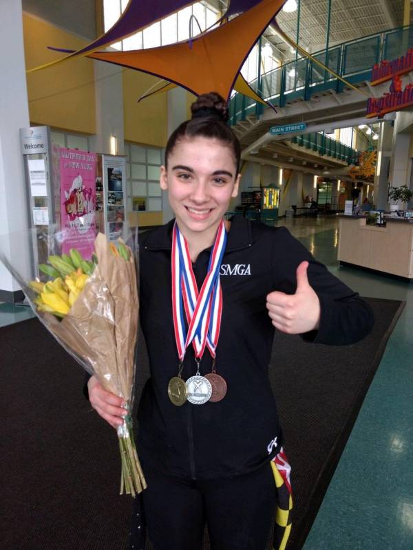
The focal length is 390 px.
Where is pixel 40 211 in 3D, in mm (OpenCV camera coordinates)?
(-2221, -854, 5172)

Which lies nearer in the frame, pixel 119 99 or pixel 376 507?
pixel 376 507

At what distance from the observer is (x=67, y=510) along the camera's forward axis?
1856 mm

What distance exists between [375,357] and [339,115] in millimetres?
12548

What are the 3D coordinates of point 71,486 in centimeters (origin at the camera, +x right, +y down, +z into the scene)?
(-70, 110, 201)

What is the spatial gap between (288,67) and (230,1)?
7.24m

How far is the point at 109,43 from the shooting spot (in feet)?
21.6

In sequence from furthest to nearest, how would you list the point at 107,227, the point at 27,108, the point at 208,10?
the point at 208,10 → the point at 27,108 → the point at 107,227

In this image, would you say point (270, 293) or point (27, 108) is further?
point (27, 108)

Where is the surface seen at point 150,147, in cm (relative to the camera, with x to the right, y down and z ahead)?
(-205, -466, 1405)

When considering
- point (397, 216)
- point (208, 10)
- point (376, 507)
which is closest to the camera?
point (376, 507)

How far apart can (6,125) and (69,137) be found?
6501mm

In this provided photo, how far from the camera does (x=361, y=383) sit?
3.08m

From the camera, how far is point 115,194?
6641 millimetres

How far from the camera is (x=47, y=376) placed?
3.20 metres

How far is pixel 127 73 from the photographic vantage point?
12281 millimetres

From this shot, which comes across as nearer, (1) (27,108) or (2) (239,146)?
(2) (239,146)

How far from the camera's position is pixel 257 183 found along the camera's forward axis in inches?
945

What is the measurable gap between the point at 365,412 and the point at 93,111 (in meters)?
11.2

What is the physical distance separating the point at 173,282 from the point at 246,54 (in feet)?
26.1

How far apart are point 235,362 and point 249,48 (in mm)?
8023

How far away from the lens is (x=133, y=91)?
12617mm

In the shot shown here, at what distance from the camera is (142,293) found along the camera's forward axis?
3.55ft
